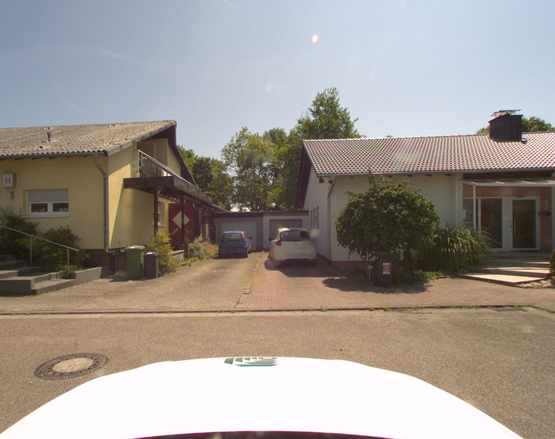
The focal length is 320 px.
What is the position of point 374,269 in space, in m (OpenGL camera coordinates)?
(2.81, -1.47, -9.87)

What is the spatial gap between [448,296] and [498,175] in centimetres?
794

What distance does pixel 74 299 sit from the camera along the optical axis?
6.92 m

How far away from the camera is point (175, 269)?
11844 millimetres

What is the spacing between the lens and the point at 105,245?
34.5ft

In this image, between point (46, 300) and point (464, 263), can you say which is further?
point (464, 263)

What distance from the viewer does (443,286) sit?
8954mm

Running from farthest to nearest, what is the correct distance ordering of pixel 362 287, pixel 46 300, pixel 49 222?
pixel 49 222, pixel 362 287, pixel 46 300

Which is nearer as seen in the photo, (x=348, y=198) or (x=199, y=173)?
(x=348, y=198)

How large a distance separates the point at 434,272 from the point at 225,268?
7.38 m

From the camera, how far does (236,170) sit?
49822mm

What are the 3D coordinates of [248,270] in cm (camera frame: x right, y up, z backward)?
(-118, -196, -1253)

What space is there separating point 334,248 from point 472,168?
18.5 ft

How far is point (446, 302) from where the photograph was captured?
7.12 m

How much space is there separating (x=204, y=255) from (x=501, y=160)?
13552 millimetres

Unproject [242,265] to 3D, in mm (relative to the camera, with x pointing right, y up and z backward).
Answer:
(-1588, -2012, -13993)

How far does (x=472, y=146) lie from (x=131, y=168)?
1510 centimetres

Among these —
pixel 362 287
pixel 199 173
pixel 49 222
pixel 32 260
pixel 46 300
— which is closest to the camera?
pixel 46 300

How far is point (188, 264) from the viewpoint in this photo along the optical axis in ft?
45.7

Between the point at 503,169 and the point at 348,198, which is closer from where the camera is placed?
the point at 348,198

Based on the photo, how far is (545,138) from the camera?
56.6ft

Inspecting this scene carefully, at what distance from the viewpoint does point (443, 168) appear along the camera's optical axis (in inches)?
502

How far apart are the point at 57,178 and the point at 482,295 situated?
13.1 m
